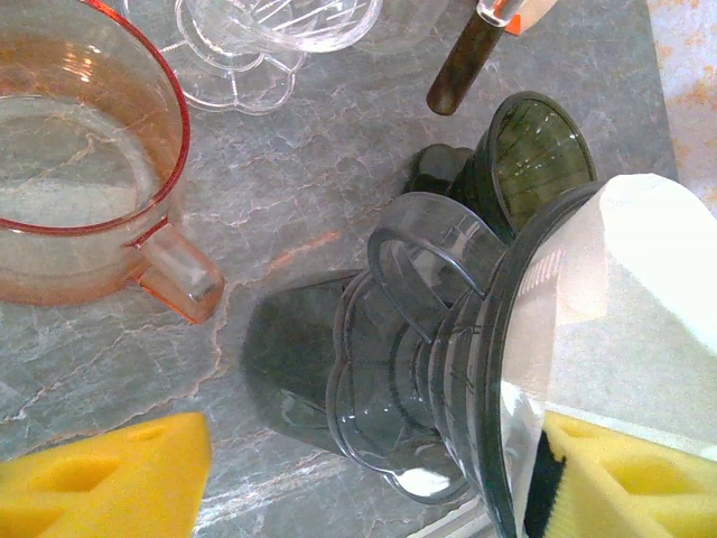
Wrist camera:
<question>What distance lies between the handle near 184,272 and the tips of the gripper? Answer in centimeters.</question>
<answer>8.8</answer>
